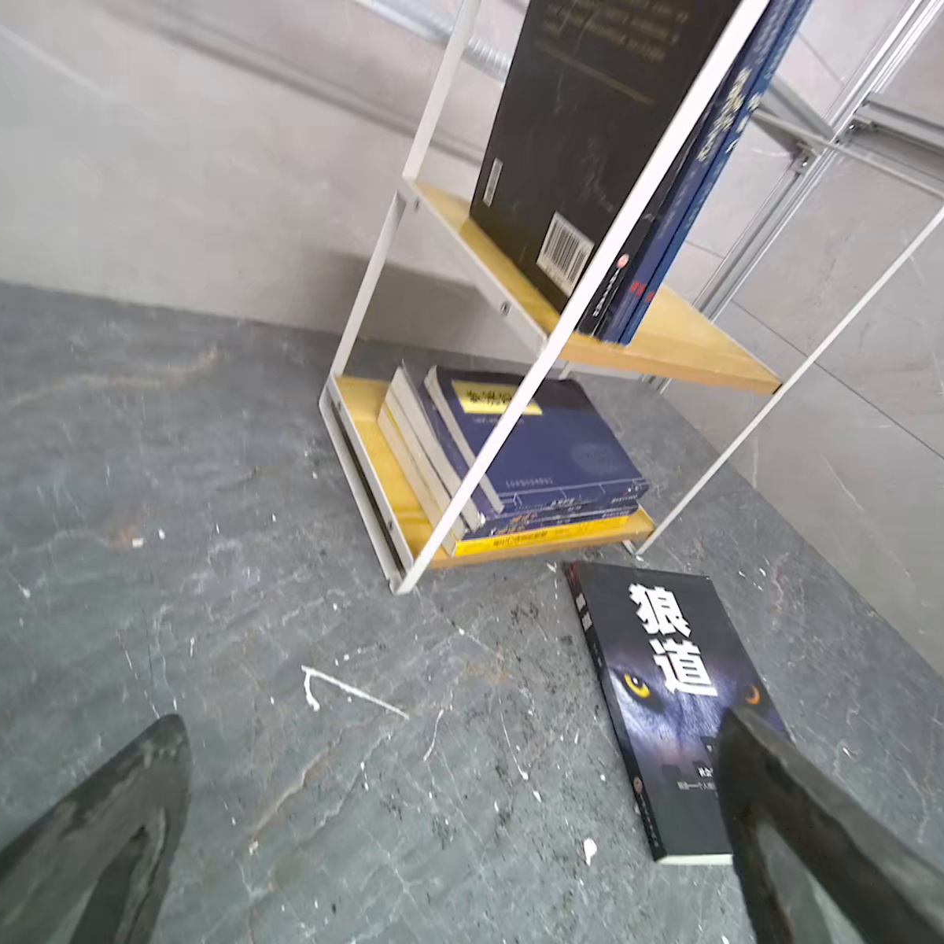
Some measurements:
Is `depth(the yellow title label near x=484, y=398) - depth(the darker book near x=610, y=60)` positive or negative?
Positive

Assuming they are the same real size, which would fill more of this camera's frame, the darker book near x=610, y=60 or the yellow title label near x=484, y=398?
The darker book

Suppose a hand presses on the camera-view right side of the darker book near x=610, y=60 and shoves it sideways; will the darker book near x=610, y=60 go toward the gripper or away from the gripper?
Toward the gripper

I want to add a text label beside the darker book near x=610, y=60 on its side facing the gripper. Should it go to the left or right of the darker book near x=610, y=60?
Left

